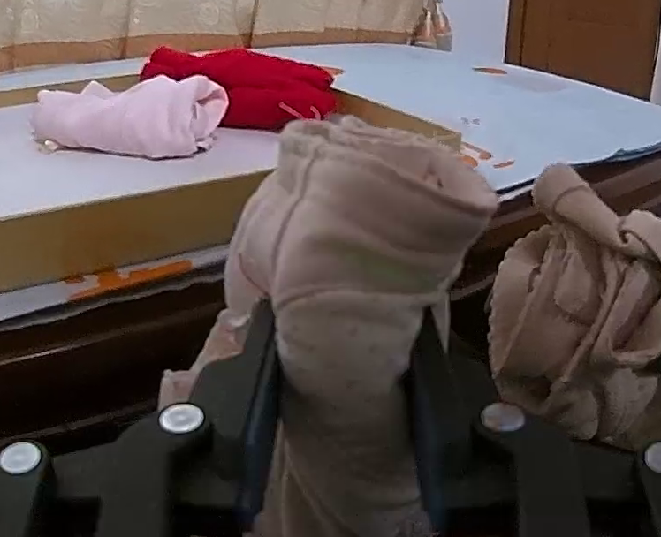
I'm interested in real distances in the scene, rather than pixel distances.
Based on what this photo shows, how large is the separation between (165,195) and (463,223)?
13.6 centimetres

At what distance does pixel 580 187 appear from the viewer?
17.2cm

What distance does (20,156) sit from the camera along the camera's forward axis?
0.30 m

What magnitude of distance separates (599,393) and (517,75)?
59.0 centimetres

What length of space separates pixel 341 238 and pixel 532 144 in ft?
1.05

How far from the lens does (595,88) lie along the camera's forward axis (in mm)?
595

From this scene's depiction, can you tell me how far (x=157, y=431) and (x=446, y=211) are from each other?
0.196 feet

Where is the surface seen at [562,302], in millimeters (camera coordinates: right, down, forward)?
(75, 13, 165)

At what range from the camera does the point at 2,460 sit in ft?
0.23

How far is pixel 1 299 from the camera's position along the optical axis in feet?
0.55

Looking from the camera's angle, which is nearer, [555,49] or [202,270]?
[202,270]

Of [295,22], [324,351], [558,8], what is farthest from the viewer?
[558,8]

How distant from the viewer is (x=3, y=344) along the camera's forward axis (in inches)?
6.22

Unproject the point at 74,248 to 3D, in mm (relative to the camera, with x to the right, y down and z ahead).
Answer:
(-94, -5, 184)

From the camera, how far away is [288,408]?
0.10 m

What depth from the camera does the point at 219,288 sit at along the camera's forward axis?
0.20 meters

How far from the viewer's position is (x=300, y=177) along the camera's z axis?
10.4 cm

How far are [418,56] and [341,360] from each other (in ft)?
2.47

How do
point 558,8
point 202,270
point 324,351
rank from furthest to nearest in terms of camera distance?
point 558,8, point 202,270, point 324,351

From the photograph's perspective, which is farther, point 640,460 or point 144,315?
point 144,315

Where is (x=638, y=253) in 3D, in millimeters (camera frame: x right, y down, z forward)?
(99, -1, 155)

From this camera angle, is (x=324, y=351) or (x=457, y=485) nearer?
(x=457, y=485)

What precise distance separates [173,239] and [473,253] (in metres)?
0.16
